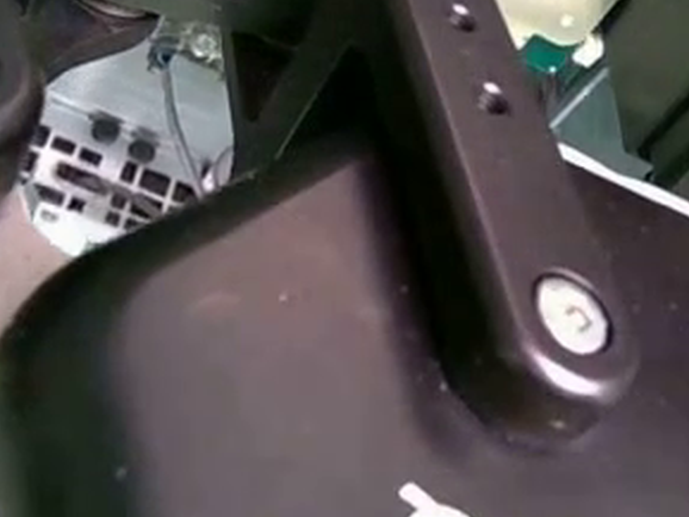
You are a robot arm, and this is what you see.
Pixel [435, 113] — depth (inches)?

2.7 in

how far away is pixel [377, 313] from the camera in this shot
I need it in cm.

6.4 cm

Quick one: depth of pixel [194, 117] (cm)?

35.5 cm

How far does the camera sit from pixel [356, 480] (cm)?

5.6 cm

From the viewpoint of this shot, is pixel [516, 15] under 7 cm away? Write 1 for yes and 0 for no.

0

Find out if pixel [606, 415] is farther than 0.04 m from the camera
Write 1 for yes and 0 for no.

1

